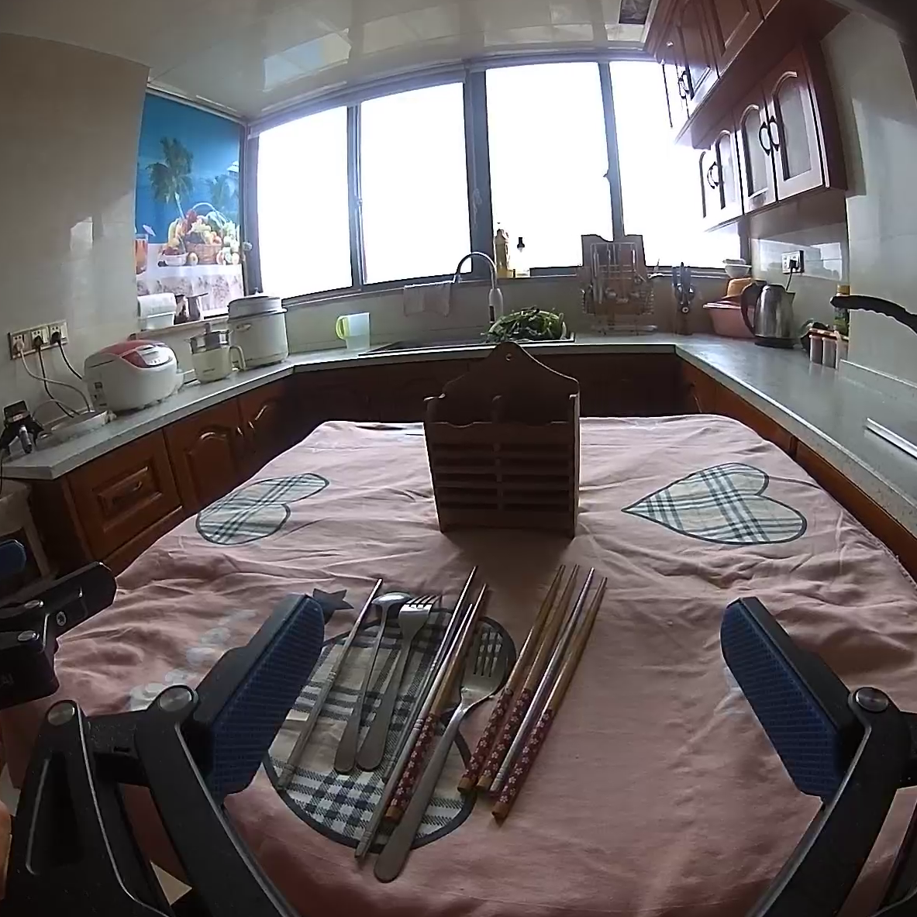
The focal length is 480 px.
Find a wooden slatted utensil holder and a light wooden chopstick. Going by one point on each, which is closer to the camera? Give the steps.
Wooden slatted utensil holder: pixel (502, 426), depth ≈ 44.6 cm
Light wooden chopstick: pixel (541, 727), depth ≈ 24.5 cm
Compare the depths: 24.5 < 44.6
Closer: light wooden chopstick
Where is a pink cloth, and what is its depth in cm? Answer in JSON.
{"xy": [657, 811], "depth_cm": 18.3}
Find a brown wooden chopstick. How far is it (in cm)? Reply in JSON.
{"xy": [558, 611], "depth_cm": 34.5}
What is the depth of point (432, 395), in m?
1.676
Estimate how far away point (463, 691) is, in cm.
28.0
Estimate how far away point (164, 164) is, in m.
1.432
